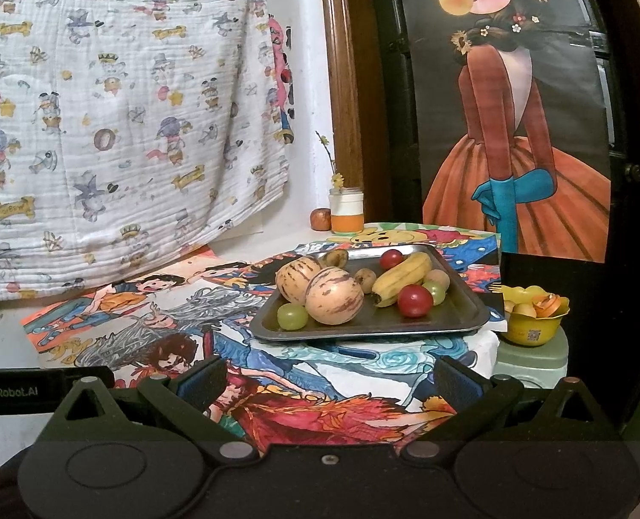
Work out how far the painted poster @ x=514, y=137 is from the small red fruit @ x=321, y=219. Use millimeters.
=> Just about 594 mm.
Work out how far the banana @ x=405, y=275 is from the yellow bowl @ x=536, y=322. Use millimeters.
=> Just about 486 mm.
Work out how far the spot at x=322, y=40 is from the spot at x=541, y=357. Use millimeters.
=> Just about 995 mm.
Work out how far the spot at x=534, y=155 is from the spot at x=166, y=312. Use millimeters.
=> Just about 922 mm.
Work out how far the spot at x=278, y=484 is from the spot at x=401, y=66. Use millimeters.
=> Just about 1066 mm.
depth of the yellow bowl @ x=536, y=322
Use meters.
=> Close to 0.572 m.
